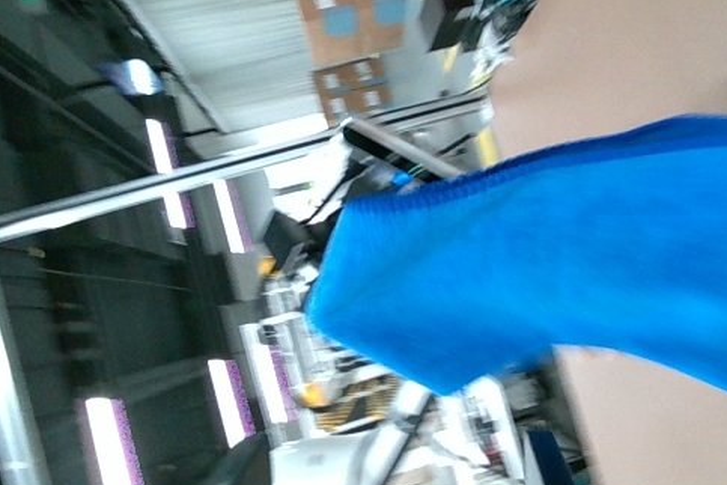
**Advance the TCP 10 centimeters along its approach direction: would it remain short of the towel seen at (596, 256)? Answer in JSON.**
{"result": false}

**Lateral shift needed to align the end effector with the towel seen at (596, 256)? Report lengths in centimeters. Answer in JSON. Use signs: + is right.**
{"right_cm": 7.3}

